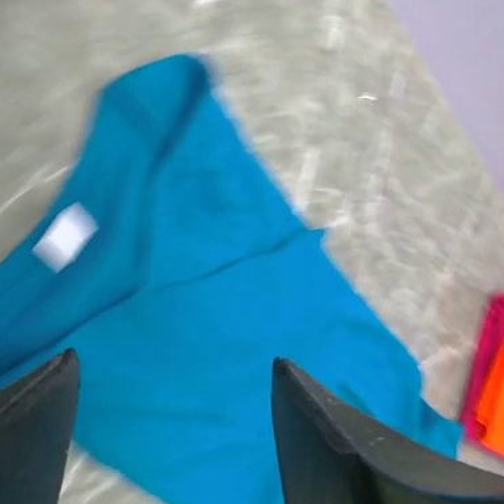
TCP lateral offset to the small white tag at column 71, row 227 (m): left: 0.062
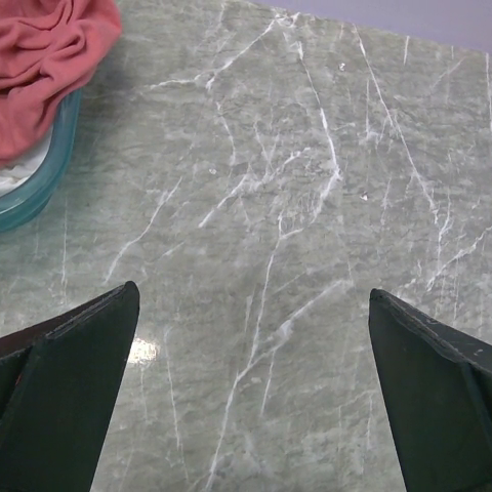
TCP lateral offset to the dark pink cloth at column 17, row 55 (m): left: 0.197
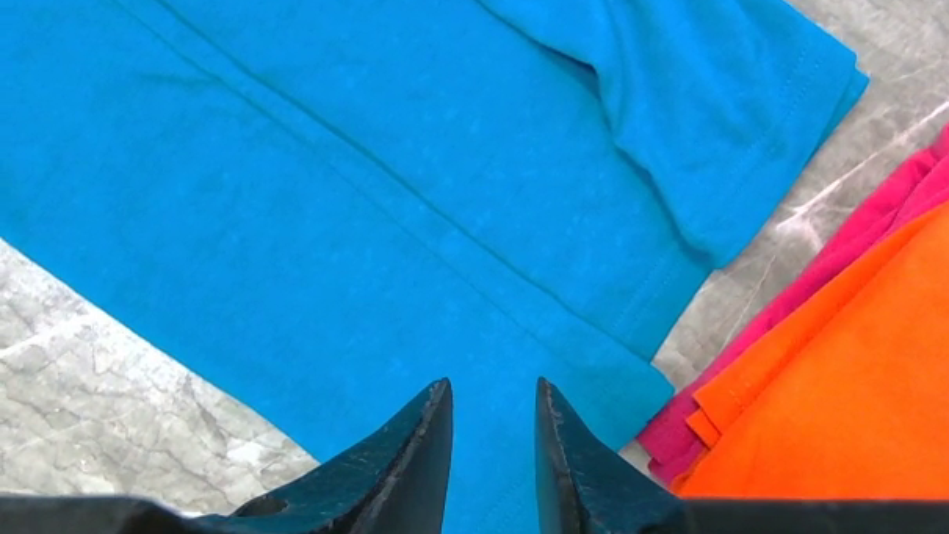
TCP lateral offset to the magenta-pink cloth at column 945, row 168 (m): right: 0.163
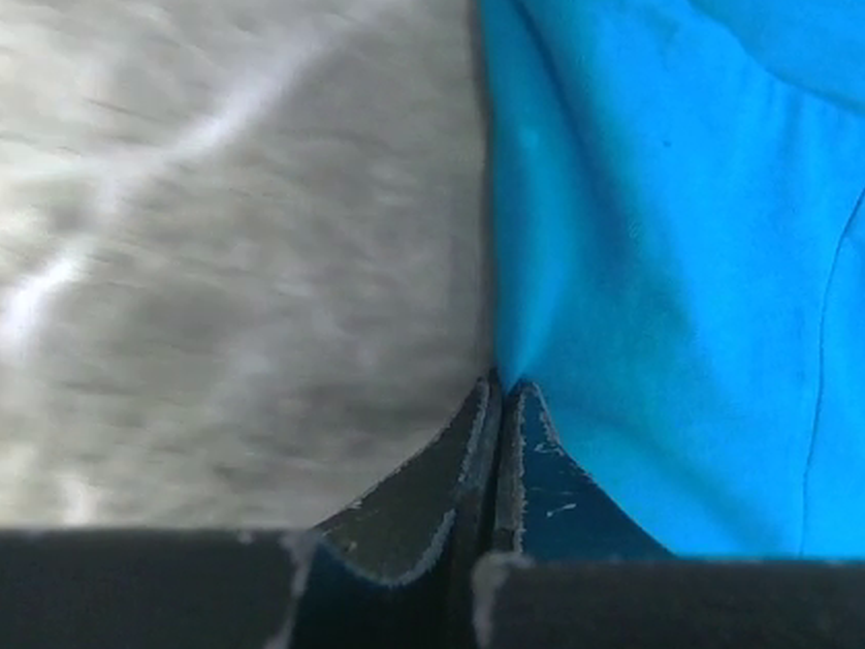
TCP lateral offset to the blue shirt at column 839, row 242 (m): right: 0.073
